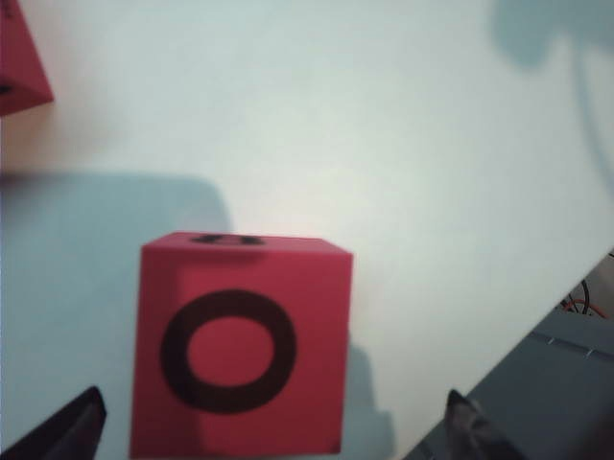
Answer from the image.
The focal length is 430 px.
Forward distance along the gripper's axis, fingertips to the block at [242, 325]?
around 1.5cm
